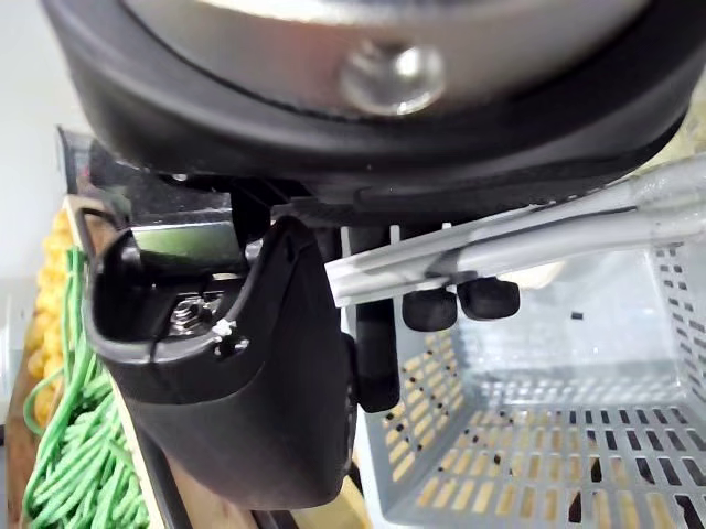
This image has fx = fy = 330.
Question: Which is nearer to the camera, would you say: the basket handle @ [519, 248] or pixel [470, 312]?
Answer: basket handle @ [519, 248]

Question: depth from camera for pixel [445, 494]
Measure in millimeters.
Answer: 253

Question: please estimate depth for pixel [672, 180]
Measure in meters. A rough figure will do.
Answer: 0.08

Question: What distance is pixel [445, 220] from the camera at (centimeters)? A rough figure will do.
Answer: 9

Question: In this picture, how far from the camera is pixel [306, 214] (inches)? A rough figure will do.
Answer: 3

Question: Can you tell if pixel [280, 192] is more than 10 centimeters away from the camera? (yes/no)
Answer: No

